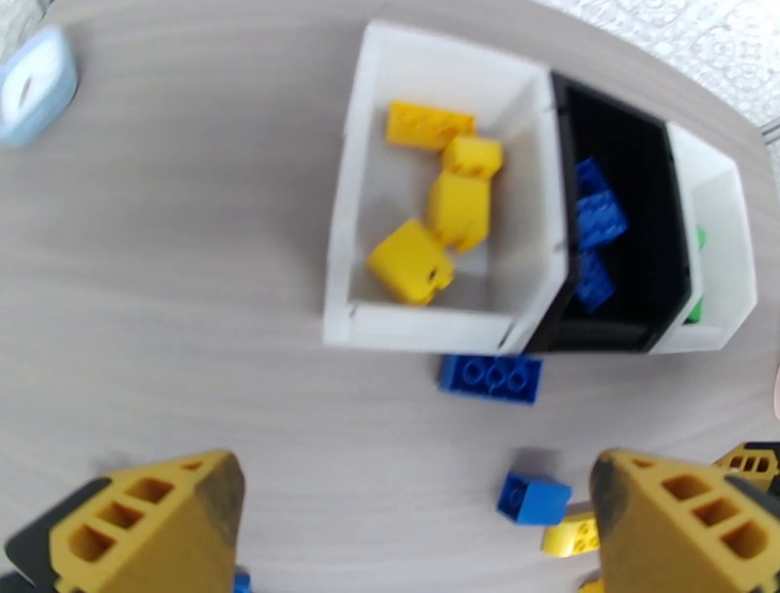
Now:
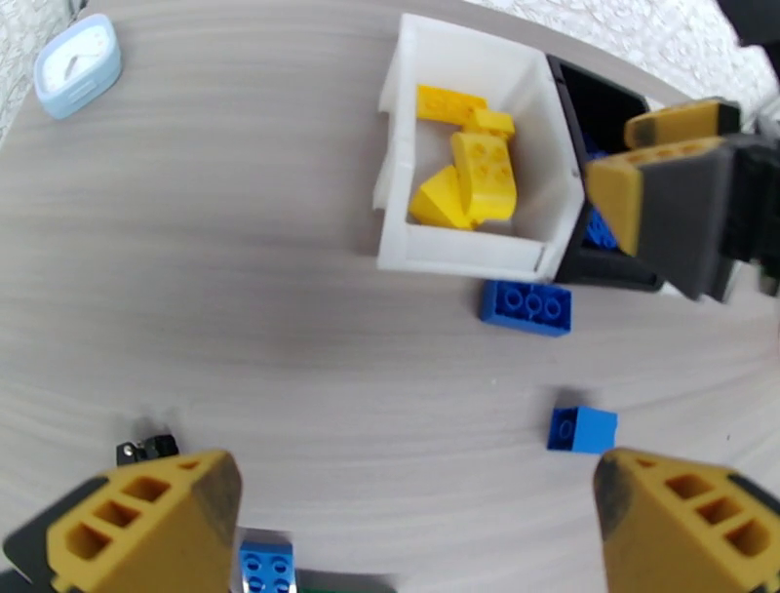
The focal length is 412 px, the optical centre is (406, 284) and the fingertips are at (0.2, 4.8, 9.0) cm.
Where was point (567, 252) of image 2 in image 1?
[539, 329]
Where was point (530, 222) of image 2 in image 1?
[504, 286]
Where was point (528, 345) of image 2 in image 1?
[488, 413]
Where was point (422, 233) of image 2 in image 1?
[368, 315]
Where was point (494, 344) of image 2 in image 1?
[451, 414]
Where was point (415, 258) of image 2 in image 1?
[362, 338]
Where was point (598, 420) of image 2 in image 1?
[549, 494]
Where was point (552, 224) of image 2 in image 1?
[525, 299]
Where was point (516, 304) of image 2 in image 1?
[476, 378]
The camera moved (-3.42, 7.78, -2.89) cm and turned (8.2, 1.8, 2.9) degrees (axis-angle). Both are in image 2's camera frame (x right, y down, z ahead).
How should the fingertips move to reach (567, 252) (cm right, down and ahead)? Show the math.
In image 1: (539, 329)
Lens distortion: small
With the camera's turn undone = (539, 329) rotated by (-8.2, -1.8, -2.9) degrees = (532, 383)
Parallax in y = 383 - 252 = 131 px
Pixels from centre = 383 - 284 = 99 px
Depth = (focal length · move down - pixels from centre · move ahead) / parallax = (412 · 7.78 - 99 · (-2.89)) / 131 = (3205.36 - (-286.11)) / 131 = 3491.47 / 131 = 26.7 cm
Right of the camera ≈ 11.2 cm
Down from the camera ≈ -2.3 cm
From the fingertips = (right, down, depth) - fingertips = (11.2, -2.3, 26.7) - (0.2, 4.8, 9.0) = (11.0, -7.1, 17.7) cm
Would the fingertips close on that exact spot? no
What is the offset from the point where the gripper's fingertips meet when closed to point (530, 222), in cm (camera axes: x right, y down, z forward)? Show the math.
In image 1: (504, 286)
Lens distortion: small
With the camera's turn undone = (504, 286) rotated by (-8.2, -1.8, -2.9) degrees = (493, 340)
Parallax in y = 340 - 222 = 118 px
Pixels from centre = 340 - 284 = 56 px
Depth = (focal length · move down - pixels from centre · move ahead) / parallax = (412 · 7.78 - 56 · (-2.89)) / 118 = (3205.36 - (-161.84)) / 118 = 3367.2 / 118 = 28.5 cm
Right of the camera ≈ 9.1 cm
Down from the camera ≈ -4.5 cm
From the fingertips = (right, down, depth) - fingertips = (9.1, -4.5, 28.5) - (0.2, 4.8, 9.0) = (8.9, -9.3, 19.5) cm
Would the fingertips close on that exact spot? no
